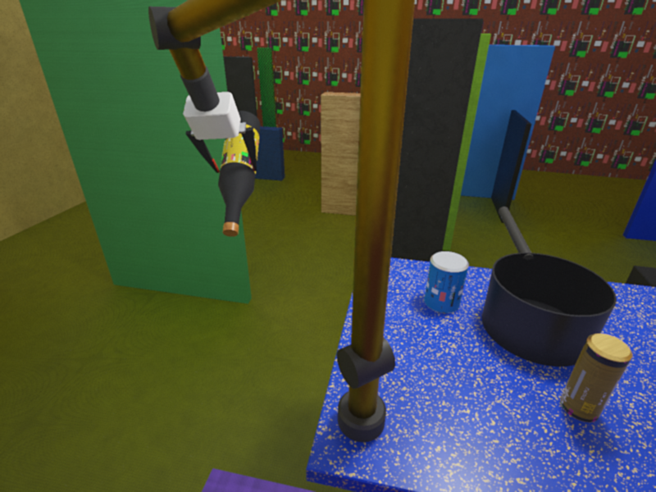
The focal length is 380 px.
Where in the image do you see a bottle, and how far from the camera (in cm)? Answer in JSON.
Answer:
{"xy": [237, 174], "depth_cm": 79.0}

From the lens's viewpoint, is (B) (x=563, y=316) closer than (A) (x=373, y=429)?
No

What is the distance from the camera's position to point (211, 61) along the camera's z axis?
1.419 m

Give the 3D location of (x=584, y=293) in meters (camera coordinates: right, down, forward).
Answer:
(0.497, 0.091, 0.738)

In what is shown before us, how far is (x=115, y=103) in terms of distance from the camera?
5.200 feet

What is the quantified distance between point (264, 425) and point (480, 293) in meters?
0.946

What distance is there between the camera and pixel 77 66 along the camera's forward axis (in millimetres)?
1539

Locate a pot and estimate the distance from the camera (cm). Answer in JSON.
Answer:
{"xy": [547, 292], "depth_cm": 79.9}

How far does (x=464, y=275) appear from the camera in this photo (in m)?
0.747

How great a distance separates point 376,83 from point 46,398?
176.6 centimetres

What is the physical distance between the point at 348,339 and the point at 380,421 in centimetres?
20.3

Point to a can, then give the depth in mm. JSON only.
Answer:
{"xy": [445, 282], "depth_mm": 747}

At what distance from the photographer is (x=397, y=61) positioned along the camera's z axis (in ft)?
1.033

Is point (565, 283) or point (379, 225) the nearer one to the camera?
point (379, 225)

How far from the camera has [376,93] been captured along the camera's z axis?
1.073 feet

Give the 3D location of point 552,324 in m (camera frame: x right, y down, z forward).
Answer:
(0.367, 0.128, 0.623)

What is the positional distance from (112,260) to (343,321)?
1.265m

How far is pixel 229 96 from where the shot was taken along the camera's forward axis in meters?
0.671

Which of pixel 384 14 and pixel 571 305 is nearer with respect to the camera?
pixel 384 14

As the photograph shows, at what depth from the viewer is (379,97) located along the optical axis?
32.8 centimetres
